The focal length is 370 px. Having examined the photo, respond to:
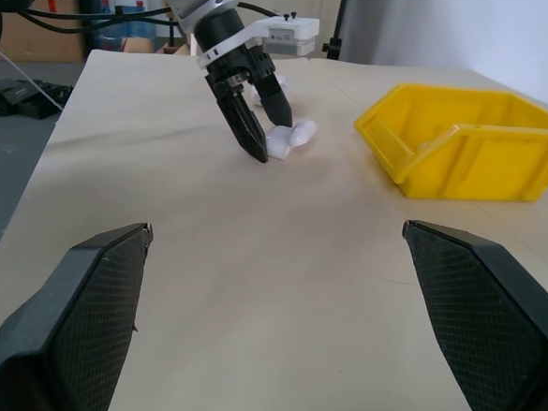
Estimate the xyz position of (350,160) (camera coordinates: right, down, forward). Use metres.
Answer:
(0.086, -0.050, 0.419)

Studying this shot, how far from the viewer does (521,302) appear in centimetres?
6.3

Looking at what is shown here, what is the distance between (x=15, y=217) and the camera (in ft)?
0.890

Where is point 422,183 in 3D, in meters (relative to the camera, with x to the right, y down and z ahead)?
(0.140, -0.020, 0.354)

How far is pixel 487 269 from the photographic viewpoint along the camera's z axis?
0.070 meters

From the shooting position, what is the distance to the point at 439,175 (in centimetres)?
35.1

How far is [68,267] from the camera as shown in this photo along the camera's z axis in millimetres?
68

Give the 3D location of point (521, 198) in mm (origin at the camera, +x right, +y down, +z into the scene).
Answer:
(257, -7, 388)

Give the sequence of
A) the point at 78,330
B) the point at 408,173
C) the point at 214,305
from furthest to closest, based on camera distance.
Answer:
the point at 408,173 > the point at 214,305 > the point at 78,330

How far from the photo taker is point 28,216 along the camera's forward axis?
10.79 inches

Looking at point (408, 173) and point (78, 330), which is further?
point (408, 173)

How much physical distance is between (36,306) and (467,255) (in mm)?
80

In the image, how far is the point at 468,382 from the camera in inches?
2.92

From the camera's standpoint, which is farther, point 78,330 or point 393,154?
point 393,154

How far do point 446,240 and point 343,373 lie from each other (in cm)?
14.2

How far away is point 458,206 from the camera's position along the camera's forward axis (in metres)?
0.367

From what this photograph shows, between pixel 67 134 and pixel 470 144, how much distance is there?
400 millimetres

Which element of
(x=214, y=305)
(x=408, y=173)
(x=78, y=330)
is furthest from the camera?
(x=408, y=173)

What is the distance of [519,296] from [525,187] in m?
0.381

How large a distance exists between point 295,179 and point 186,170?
4.17 inches

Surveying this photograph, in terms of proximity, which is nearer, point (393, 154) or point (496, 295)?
point (496, 295)

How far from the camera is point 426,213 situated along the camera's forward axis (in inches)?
13.69

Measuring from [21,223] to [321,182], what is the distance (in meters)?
0.261
